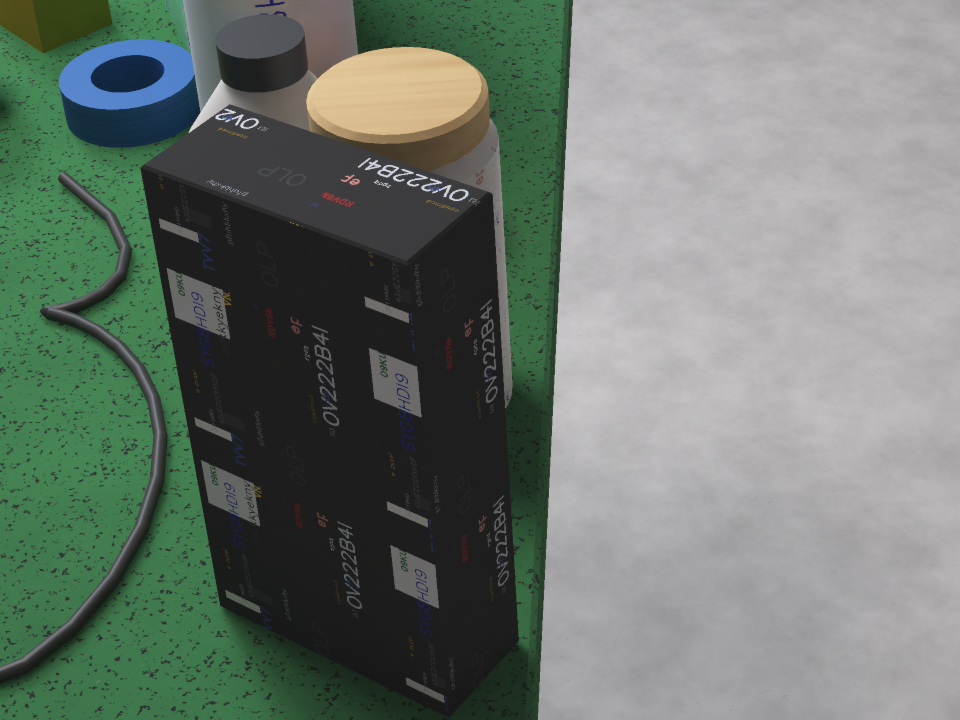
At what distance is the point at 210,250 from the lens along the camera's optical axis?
56.4 centimetres

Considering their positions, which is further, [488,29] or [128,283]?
[488,29]

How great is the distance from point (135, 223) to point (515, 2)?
0.231 metres

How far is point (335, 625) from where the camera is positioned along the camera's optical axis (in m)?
0.631

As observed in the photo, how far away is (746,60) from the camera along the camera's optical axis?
2.331 meters

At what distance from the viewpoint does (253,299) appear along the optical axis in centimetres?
56.5

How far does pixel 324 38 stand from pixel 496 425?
0.267 meters

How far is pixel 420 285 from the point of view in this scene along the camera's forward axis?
20.78 inches

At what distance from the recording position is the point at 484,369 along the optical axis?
0.570m

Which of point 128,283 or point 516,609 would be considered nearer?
point 516,609

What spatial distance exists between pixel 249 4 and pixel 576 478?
104.8cm

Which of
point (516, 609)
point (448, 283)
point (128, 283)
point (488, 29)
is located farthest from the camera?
point (488, 29)

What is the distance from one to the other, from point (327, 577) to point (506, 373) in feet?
0.426

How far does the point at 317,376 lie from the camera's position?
0.567m

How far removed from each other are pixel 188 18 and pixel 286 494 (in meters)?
0.271

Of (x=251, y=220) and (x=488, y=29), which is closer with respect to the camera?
(x=251, y=220)

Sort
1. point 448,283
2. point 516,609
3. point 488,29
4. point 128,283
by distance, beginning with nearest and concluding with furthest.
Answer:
point 448,283, point 516,609, point 128,283, point 488,29

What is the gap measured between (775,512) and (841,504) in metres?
0.056

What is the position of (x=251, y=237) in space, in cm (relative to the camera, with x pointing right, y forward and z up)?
(-6.1, 55.0, 3.2)

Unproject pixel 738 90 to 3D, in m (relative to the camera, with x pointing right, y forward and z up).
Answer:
(0.284, 2.281, 0.296)

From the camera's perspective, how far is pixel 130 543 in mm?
684

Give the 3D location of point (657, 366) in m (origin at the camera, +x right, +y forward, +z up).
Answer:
(0.163, 1.906, -0.006)

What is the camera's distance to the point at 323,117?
0.651 meters
